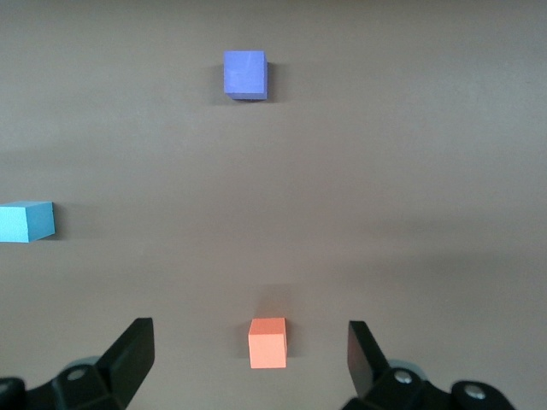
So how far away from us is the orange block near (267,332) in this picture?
57.0 cm
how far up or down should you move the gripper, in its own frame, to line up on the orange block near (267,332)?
20.4 cm down
